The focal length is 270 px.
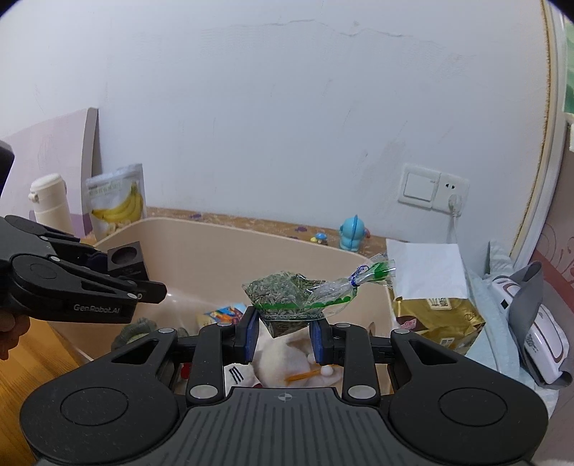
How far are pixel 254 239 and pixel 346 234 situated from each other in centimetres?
25.8

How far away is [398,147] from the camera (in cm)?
49.3

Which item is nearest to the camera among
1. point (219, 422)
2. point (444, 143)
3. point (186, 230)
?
point (219, 422)

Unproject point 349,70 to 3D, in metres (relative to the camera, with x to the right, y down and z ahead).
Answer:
(0.128, -0.361, 0.430)

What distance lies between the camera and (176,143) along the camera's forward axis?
551 mm

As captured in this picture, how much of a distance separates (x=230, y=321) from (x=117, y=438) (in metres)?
0.264

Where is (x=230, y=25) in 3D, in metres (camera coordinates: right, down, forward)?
(-0.115, -0.475, 0.402)

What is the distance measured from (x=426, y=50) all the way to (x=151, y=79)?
61.3 cm

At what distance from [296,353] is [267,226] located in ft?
1.220

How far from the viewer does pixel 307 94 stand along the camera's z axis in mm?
469

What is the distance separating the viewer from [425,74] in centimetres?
40.1

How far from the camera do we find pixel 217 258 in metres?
0.313

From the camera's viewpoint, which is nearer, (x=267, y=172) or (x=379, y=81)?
(x=379, y=81)

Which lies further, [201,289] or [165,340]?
[201,289]

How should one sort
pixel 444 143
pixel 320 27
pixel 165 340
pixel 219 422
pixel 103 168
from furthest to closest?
1. pixel 103 168
2. pixel 444 143
3. pixel 320 27
4. pixel 165 340
5. pixel 219 422

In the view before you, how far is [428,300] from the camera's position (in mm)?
282

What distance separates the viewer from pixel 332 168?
540 millimetres

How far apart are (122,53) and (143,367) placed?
0.745 meters

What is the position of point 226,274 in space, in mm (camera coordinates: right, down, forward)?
(-71, 27, 320)

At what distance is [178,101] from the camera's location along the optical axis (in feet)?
1.645

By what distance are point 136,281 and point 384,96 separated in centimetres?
52.9

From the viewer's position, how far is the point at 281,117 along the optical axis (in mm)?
500

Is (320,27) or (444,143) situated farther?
(444,143)
